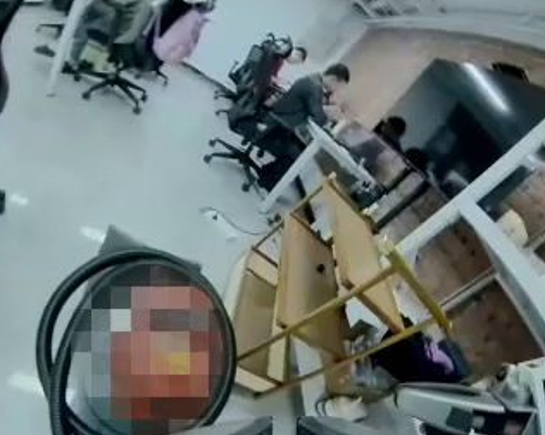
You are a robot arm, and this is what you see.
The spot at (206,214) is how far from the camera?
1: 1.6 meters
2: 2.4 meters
1: 1.6 meters
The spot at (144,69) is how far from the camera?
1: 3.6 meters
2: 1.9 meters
2: 1.9 meters
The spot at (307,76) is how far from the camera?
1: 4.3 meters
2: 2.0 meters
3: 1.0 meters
2: 2.0 meters
